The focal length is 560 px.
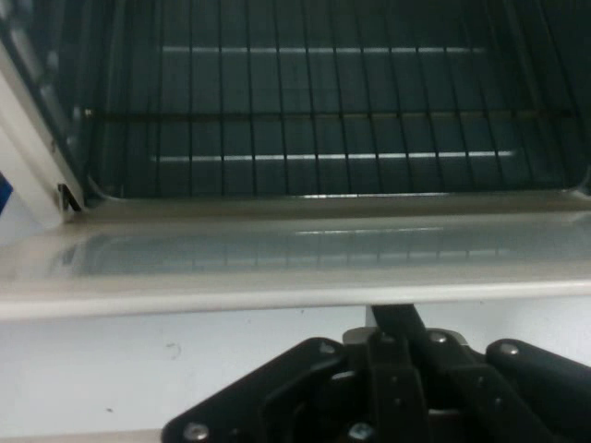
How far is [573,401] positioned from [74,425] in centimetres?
33.1

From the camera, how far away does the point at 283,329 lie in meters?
0.401

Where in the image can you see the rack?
(324, 120)

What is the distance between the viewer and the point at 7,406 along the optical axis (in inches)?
14.41

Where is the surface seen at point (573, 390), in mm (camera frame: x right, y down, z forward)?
(59, 36, 120)

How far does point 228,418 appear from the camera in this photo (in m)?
0.105

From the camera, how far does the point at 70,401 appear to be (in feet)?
1.213

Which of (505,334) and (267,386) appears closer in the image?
(267,386)

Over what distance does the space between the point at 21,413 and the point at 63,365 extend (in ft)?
0.123

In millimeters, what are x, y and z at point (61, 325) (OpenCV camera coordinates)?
(-163, 73, 392)

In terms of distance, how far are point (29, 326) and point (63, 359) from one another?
1.38 inches

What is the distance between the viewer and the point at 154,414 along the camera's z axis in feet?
1.216

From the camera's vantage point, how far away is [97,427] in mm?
365

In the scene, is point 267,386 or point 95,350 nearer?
point 267,386

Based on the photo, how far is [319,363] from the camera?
0.126 metres

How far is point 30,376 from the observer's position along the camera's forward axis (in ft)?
1.230

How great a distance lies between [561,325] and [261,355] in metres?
0.224
